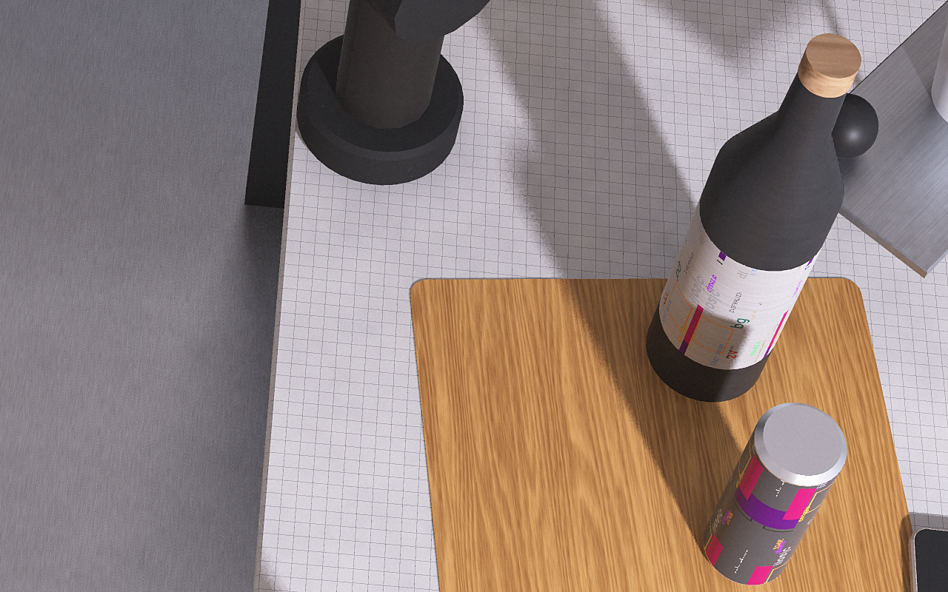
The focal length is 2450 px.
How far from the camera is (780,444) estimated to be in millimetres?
1359

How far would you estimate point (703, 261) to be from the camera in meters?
1.425

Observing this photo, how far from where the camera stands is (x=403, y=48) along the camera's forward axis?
58.77 inches

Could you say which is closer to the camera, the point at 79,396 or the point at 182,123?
the point at 79,396

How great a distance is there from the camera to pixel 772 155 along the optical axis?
1.349m

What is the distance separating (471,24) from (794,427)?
0.431 m

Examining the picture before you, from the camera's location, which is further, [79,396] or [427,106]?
[79,396]

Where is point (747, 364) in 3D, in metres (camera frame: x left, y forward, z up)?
(-0.167, 1.494, -0.042)

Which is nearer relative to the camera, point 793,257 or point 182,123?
point 793,257

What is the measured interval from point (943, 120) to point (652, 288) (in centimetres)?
21.0

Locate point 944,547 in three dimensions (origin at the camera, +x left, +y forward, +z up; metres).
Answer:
(-0.285, 1.486, -0.153)

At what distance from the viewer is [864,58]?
66.84 inches

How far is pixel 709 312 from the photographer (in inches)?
57.09

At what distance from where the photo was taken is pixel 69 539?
7.985 feet

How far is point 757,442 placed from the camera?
1361 millimetres

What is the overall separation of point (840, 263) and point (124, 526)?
1064 millimetres
